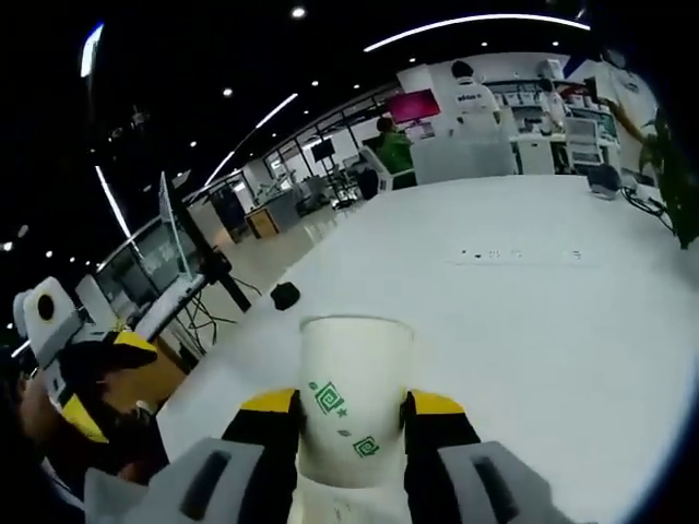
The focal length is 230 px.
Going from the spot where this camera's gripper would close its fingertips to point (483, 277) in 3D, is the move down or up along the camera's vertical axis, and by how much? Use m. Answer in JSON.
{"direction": "up", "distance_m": 0.060}

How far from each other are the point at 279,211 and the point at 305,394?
4934 mm

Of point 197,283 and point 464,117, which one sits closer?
point 197,283

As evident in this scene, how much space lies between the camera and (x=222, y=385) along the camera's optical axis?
0.35 metres

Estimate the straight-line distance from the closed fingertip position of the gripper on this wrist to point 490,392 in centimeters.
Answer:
15.6

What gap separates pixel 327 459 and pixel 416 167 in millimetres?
1061

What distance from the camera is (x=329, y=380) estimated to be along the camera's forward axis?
91 millimetres

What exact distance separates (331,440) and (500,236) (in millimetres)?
473

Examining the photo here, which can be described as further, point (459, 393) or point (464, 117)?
point (464, 117)

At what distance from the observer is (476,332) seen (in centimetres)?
25.5

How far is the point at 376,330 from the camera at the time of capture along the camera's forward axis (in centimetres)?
10.5

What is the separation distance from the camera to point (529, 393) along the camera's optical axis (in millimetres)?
159

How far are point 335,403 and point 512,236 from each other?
0.47m

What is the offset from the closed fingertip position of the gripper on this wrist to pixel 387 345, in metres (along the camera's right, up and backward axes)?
(0.006, 0.025, 0.024)

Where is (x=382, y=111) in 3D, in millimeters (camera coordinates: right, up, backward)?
(713, 3745, -4050)

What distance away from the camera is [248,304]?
2.102 ft

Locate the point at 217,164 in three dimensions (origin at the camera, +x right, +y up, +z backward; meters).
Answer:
(-3.336, 2.942, -4.548)

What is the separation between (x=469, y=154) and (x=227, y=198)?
5913 mm

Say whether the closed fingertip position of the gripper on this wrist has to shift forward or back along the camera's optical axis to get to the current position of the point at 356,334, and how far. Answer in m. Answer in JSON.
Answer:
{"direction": "back", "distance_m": 0.025}

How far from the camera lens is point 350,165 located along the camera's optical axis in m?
4.39

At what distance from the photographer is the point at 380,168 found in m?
1.76

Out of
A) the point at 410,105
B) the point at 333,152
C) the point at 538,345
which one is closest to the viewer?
the point at 538,345

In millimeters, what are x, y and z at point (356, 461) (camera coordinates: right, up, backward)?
(3, -78, -77)

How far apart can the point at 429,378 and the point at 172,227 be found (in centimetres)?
51.9

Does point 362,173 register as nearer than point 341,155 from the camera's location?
Yes

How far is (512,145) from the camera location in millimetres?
1607

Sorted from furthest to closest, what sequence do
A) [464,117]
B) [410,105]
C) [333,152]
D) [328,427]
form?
[333,152], [410,105], [464,117], [328,427]
